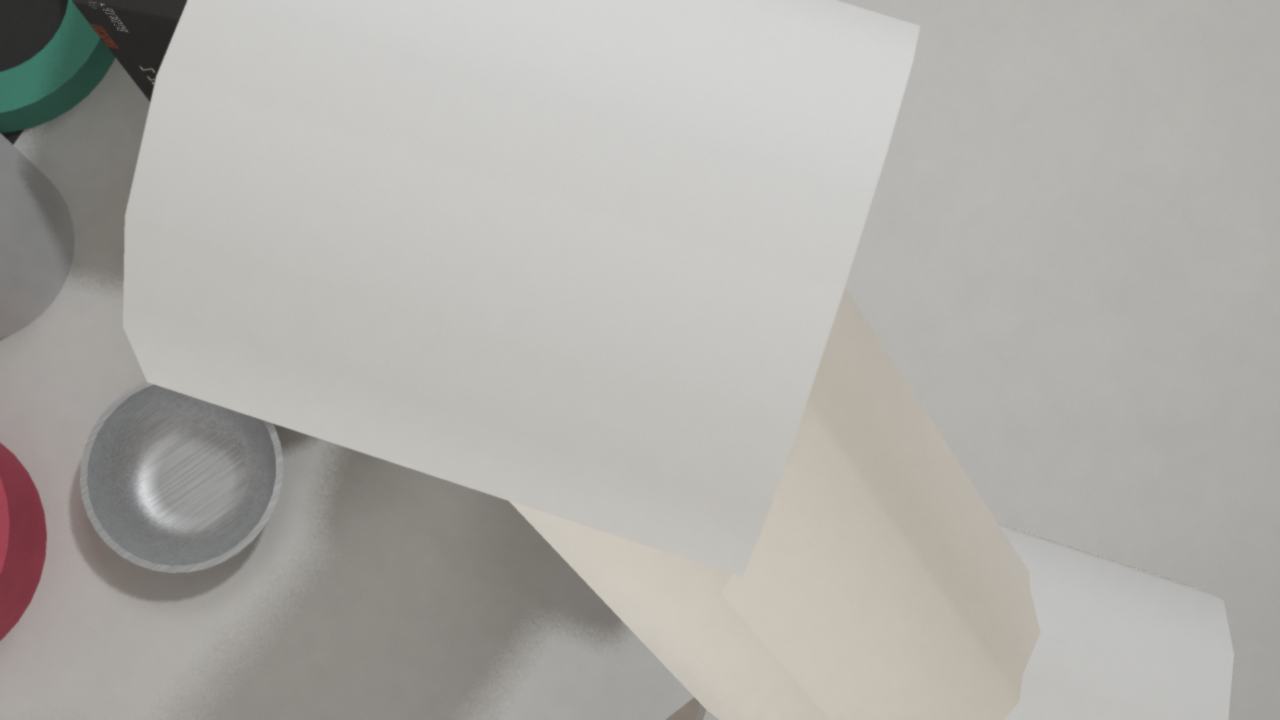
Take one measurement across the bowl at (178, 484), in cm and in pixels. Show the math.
Physical span ≈ 8.3 cm
Opposite edges: (83, 452), (269, 516)
Span in pixels = √((269 − 83)² + (516 − 452)²) = 197 px
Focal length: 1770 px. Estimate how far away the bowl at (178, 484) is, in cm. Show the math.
Depth = focal length × physical span ÷ span in pixels = 1770 × 8.3 ÷ 197 = 74.6 cm
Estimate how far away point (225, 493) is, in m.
0.780
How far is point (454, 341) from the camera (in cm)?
29.3
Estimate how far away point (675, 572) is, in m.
0.354
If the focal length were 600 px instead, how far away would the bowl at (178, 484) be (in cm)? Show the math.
Depth = focal length × physical span ÷ span in pixels = 600 × 8.3 ÷ 197 = 25.3 cm
